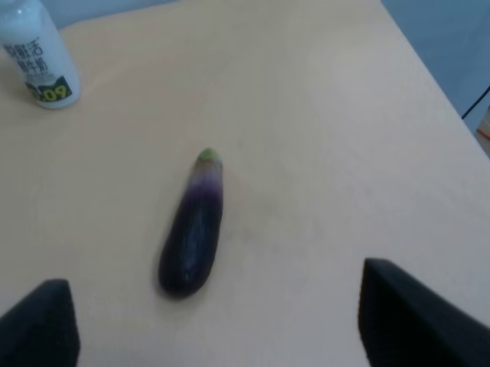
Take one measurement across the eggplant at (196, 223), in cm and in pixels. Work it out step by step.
Actual size ≈ 4.2 cm
Edge pixels: (174, 217), (219, 231)
Size in the image = √((219 − 174)² + (231 − 217)²) = 47 px
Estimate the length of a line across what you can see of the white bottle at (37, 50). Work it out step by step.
Actual size ≈ 5.2 cm
Edge pixels: (15, 62), (61, 39)
Size in the image = √((61 − 15)² + (62 − 39)²) = 51 px
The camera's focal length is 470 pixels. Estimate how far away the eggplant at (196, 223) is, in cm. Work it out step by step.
Depth = focal length × actual size / size in the image = 470 × 4.2 / 47 = 42.0 cm
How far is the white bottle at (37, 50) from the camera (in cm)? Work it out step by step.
Depth = focal length × actual size / size in the image = 470 × 5.2 / 51 = 47.9 cm
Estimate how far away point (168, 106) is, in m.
0.53
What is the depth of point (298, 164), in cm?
47.2
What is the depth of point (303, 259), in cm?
41.6
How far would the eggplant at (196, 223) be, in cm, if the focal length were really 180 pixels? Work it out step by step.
Depth = focal length × actual size / size in the image = 180 × 4.2 / 47 = 16.1 cm
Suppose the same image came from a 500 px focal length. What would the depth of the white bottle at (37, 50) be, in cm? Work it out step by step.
Depth = focal length × actual size / size in the image = 500 × 5.2 / 51 = 51.0 cm
